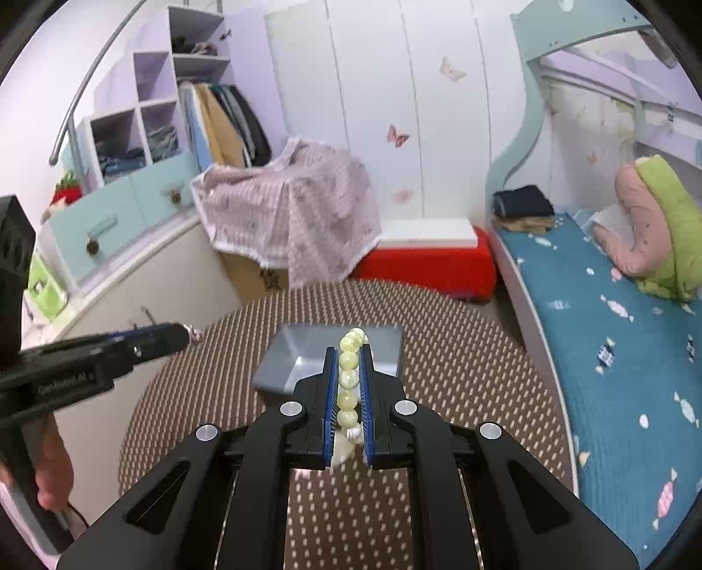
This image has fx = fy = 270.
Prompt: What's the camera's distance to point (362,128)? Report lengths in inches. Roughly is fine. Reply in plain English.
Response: The camera sees point (362,128) at a depth of 52 inches.

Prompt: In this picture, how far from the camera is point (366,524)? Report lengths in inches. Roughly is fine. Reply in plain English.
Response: The depth of point (366,524) is 7 inches.

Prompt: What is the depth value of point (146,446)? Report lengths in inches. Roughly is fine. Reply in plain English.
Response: Point (146,446) sits 10 inches from the camera.

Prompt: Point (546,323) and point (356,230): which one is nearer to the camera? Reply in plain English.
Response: Comparing point (546,323) and point (356,230), the smaller distance from the camera belongs to point (546,323).

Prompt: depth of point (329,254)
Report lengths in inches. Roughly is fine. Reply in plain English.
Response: Point (329,254) sits 42 inches from the camera.

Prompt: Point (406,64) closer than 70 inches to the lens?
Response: yes

